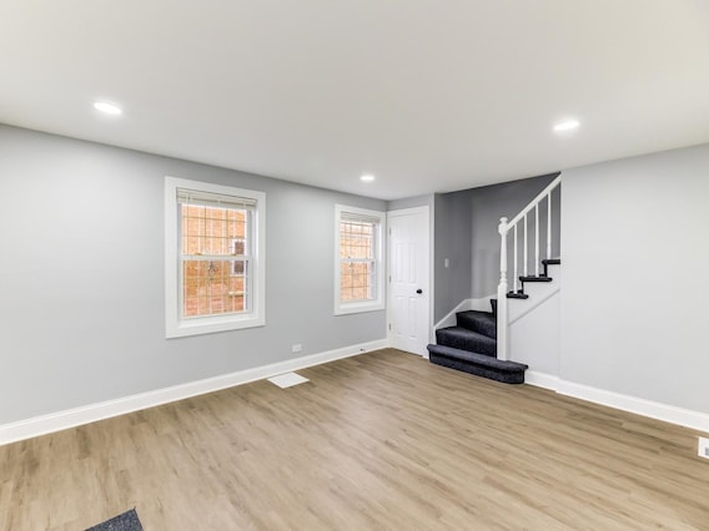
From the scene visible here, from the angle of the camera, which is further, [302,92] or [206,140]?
[206,140]

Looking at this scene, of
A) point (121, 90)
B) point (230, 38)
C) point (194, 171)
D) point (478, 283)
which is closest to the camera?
point (230, 38)

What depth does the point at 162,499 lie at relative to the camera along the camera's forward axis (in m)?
2.02

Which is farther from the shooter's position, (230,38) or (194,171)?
(194,171)

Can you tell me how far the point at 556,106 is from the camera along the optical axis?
229 cm

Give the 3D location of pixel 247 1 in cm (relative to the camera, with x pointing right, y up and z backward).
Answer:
(-43, 106, -136)

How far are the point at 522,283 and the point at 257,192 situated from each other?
338cm

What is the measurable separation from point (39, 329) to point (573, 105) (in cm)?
430

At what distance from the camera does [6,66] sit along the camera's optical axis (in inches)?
71.3

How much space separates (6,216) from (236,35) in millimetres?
2472

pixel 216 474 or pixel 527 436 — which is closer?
pixel 216 474

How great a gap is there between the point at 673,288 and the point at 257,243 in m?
4.17

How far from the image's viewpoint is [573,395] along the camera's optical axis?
3685 millimetres

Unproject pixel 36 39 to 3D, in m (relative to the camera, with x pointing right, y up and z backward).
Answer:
(-1.51, 1.07, -1.59)

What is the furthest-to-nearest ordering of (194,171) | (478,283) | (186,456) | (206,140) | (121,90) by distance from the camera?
(478,283) → (194,171) → (206,140) → (186,456) → (121,90)

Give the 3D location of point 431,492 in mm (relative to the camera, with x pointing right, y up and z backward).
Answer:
(470, -1402, -2117)

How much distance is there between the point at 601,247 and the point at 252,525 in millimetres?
3835

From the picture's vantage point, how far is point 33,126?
261 centimetres

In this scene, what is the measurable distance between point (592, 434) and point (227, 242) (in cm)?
398

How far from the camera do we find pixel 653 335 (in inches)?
127

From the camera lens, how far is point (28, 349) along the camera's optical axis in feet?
8.76

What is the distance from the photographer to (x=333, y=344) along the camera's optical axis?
4909 mm

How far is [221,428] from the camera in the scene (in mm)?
2885
